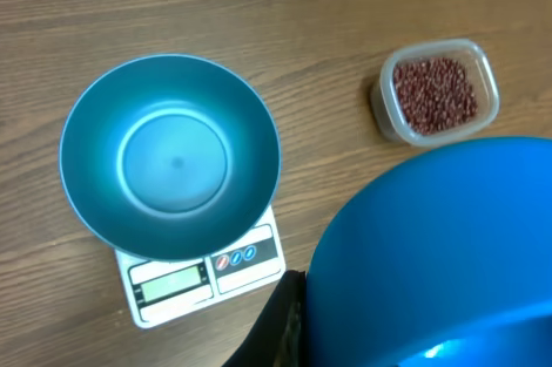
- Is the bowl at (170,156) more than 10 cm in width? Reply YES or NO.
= YES
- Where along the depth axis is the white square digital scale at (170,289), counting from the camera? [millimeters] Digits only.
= 366
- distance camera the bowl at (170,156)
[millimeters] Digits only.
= 362
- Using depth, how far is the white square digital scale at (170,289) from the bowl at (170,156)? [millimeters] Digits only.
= 128
